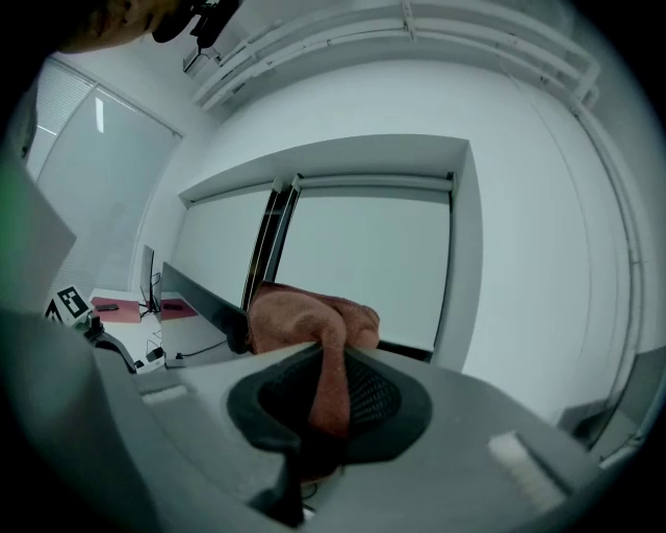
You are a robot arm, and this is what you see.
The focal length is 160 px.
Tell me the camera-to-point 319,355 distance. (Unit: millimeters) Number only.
99
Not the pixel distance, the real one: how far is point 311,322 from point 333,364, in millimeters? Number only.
34
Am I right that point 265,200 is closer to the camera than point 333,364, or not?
no
